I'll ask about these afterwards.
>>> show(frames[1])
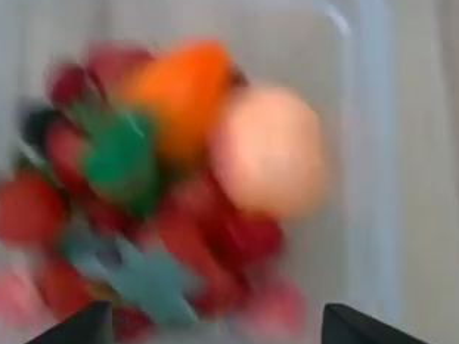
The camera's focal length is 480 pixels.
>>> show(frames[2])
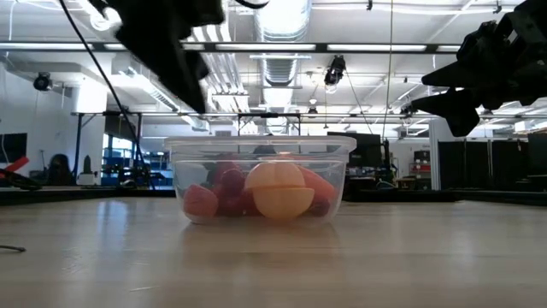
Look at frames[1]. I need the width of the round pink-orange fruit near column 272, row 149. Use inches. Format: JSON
{"result_in": 1.8}
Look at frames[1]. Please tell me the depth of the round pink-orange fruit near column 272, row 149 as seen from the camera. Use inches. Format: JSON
{"result_in": 6.6}
